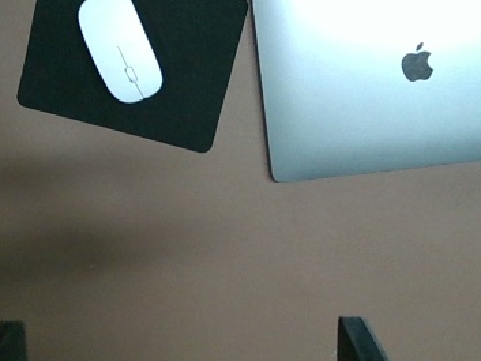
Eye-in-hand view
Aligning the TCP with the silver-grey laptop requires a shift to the right.
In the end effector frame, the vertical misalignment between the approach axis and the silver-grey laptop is 103 mm up.
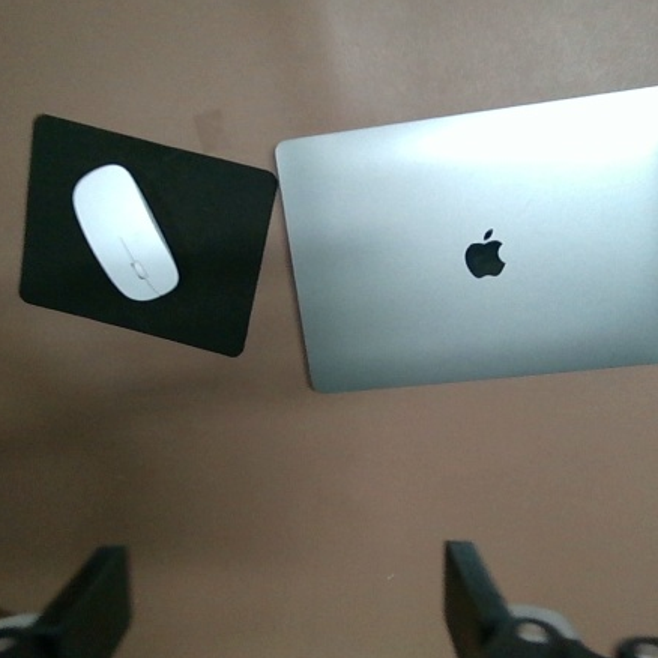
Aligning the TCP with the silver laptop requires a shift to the right.
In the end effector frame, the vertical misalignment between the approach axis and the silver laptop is 111 mm up.
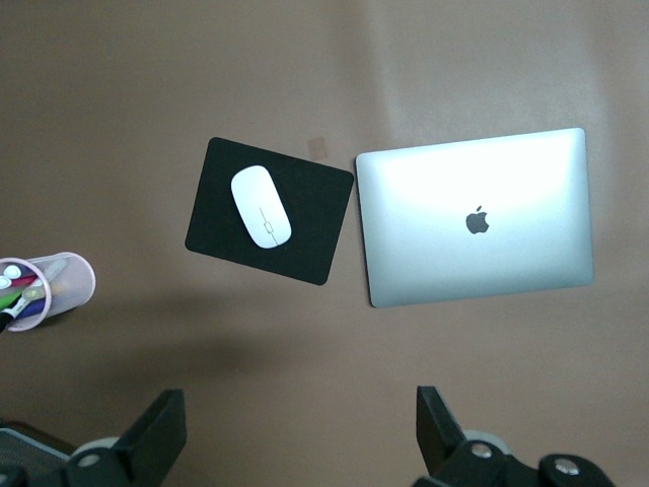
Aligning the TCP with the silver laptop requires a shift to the right.
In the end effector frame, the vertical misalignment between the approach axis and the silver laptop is 69 mm up.
